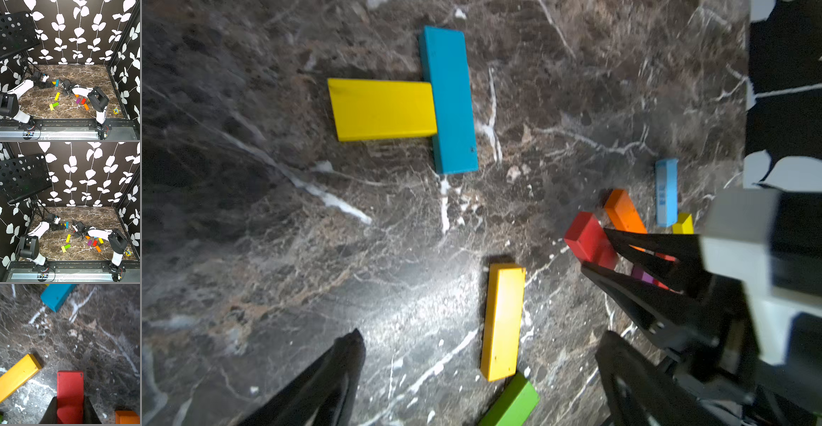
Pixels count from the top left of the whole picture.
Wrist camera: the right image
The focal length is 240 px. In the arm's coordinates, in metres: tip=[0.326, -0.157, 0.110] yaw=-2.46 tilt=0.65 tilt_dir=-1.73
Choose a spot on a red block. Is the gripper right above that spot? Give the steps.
Red block: at (589, 239)
Spot straight below the gripper: (413, 273)
Gap right in the picture ≈ 0.134 m
Gap up in the picture ≈ 0.019 m
Picture right, in the arm's axes = (cos(yaw), sin(yaw)) = (cos(-2.46), sin(-2.46)) = (-0.777, -0.630)
Picture up, in the arm's axes = (-sin(yaw), cos(yaw)) = (0.630, -0.777)
Move = gap right × picture right + gap up × picture up = 0.134 × (-0.777, -0.630) + 0.019 × (0.630, -0.777) = (-0.092, -0.099) m
Goal = tip + move = (0.326, -0.157) + (-0.092, -0.099) = (0.234, -0.256) m
Length of the move = √((-0.092)² + (-0.099)²) = 0.135 m
Lined up (within 0.02 m)? 0.135 ≥ 0.02, so no
